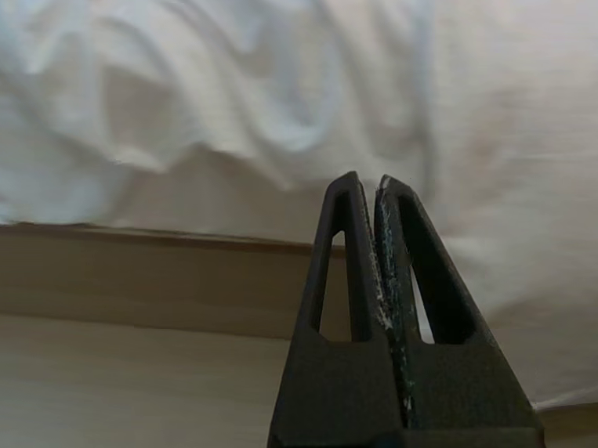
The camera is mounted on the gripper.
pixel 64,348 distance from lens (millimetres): 961
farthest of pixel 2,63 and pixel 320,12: pixel 2,63
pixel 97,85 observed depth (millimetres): 507
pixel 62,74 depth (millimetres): 508
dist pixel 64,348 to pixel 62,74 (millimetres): 619
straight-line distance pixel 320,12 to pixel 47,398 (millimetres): 781
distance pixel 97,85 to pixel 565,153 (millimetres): 435
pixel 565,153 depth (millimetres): 391
